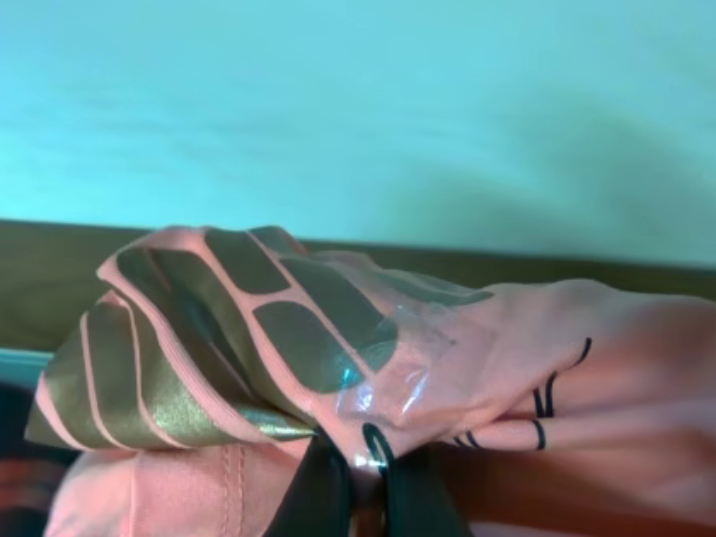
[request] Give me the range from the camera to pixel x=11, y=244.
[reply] 0.624 m
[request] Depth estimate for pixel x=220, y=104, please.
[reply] 0.421 m
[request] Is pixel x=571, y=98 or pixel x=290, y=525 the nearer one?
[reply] pixel x=290, y=525
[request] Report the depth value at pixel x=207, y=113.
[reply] 0.430 m
